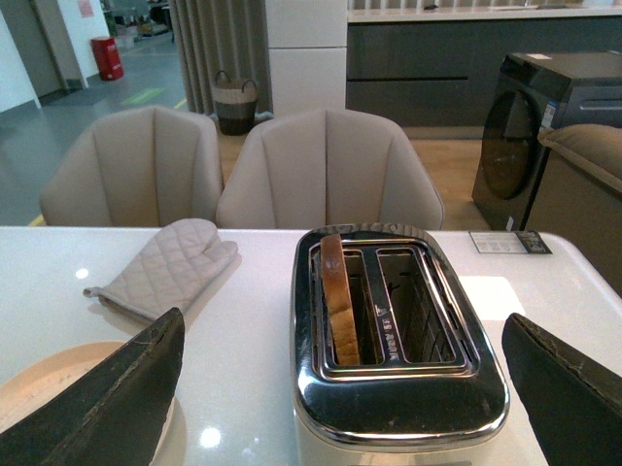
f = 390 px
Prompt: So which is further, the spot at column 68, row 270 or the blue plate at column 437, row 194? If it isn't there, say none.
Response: none

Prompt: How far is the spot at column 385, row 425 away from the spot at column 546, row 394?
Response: approx 0.178 m

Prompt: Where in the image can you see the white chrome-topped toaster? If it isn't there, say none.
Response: column 398, row 350

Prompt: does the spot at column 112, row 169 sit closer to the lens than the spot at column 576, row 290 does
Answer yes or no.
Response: No.

